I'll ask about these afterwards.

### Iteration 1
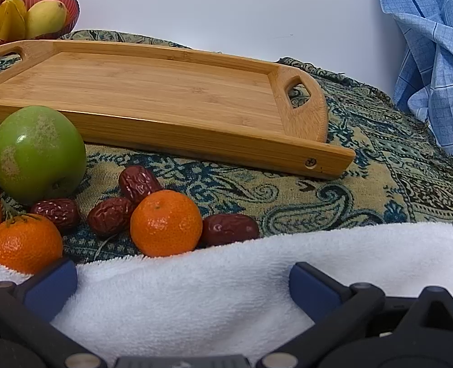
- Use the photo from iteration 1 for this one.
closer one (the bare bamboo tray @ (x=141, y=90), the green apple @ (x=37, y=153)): The green apple.

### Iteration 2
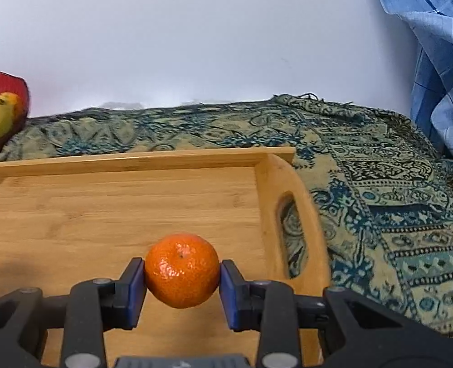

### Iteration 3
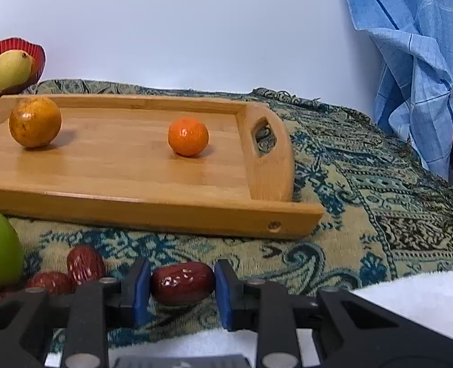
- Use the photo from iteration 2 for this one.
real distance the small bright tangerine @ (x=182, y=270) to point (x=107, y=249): 14.4 cm.

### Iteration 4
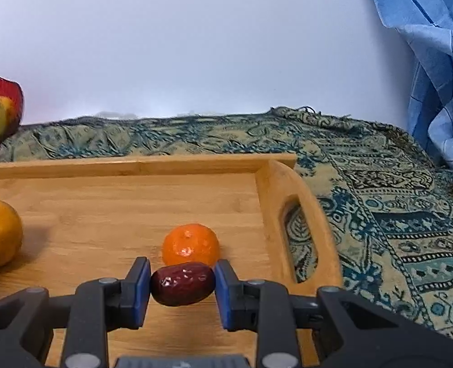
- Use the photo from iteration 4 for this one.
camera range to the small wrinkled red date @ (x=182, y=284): 12.6 cm.

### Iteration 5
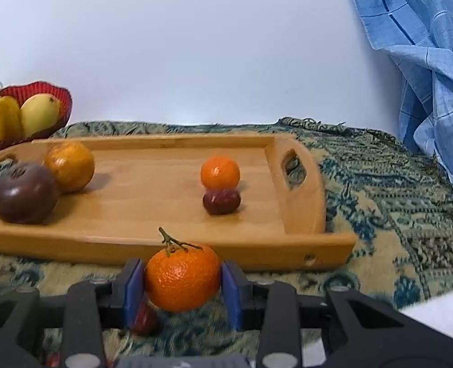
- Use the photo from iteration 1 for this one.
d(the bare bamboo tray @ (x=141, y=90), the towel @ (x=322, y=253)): 23.7 cm.
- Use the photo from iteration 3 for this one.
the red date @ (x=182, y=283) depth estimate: 12.7 cm.
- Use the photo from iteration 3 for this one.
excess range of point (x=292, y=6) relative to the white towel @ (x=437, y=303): 51.8 cm.
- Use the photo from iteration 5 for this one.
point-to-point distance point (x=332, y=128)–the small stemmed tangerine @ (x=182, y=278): 55.0 cm.
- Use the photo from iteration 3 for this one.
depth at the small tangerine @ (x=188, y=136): 29.2 cm.
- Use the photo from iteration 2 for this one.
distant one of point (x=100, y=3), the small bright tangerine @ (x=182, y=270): Point (x=100, y=3).
